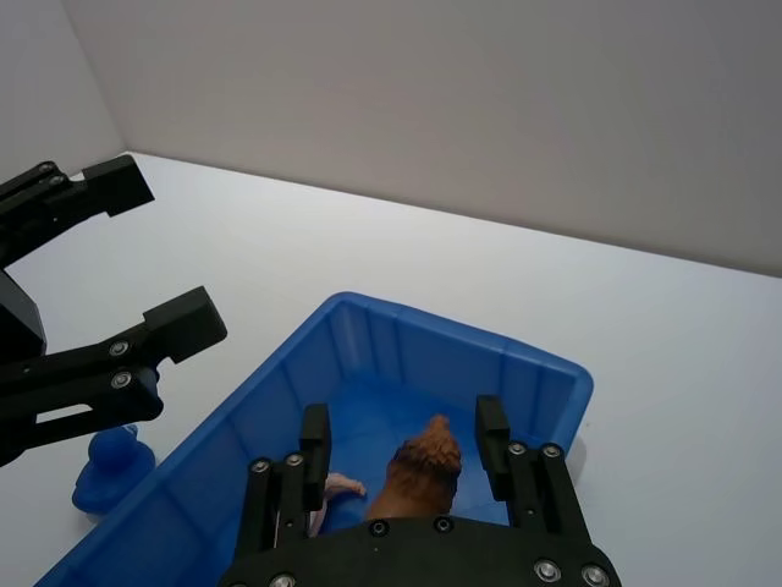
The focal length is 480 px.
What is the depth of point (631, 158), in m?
0.414
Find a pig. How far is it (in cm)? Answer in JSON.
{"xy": [341, 487], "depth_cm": 28.6}
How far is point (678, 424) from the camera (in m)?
0.313
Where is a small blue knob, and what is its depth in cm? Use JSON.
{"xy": [117, 464], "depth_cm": 29.6}
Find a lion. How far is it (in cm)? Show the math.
Position in the image: (422, 471)
Endpoints: (390, 460), (455, 489)
Size in the image = sqrt((455 - 390)**2 + (489 - 460)**2) = 71 px
True size ~ 3.0 cm
Depth = focal length * true size / size in the image = 480 * 3.0 / 71 = 20.3 cm
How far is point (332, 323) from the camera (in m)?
0.330
